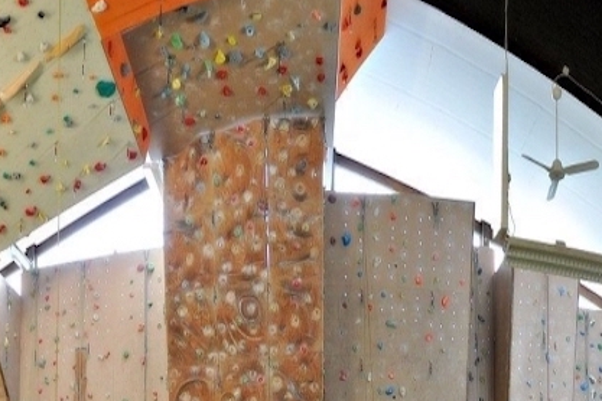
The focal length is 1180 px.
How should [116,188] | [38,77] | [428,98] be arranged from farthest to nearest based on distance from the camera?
[116,188] → [428,98] → [38,77]

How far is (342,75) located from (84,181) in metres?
2.76

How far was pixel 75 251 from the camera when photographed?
17.5 m

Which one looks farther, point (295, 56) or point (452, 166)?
point (452, 166)

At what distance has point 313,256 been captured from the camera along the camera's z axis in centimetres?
1168

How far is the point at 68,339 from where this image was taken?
13.8 meters

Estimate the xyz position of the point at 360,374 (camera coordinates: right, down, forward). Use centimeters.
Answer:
(63, 186, 1255)

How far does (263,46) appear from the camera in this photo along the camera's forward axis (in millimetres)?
10878

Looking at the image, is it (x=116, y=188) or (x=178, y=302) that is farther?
(x=116, y=188)

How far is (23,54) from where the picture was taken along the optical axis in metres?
9.28

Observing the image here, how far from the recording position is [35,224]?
1132cm

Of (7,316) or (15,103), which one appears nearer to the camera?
(15,103)

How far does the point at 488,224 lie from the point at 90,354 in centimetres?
603

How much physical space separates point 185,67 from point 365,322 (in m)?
3.54

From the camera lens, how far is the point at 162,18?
10036mm

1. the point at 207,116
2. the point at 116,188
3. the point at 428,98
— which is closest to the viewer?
the point at 207,116

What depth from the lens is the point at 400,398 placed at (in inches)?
496

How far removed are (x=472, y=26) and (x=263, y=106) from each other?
2.20m

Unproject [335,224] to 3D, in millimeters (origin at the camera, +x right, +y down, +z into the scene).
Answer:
(375, 262, 12879)

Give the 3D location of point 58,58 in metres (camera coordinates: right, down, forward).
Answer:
(-1.94, -1.13, 9.45)

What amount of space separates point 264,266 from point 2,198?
8.64 ft

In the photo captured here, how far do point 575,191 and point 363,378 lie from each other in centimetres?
364

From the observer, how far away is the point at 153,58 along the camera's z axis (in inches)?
418
